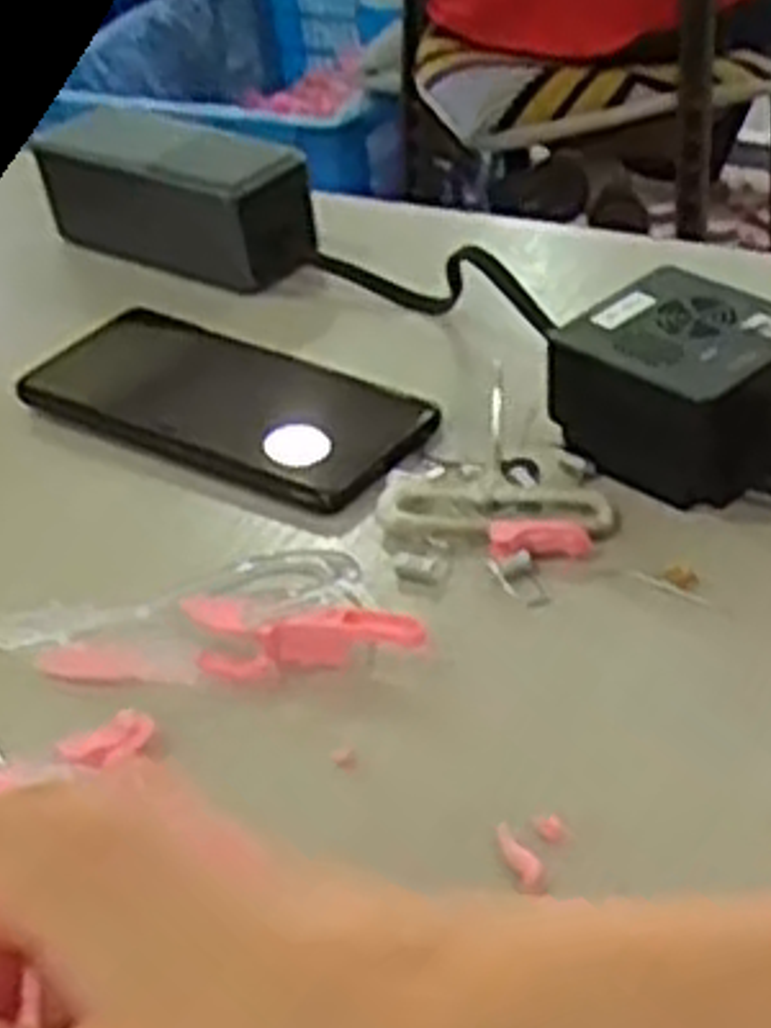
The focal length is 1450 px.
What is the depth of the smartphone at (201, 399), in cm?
58.5
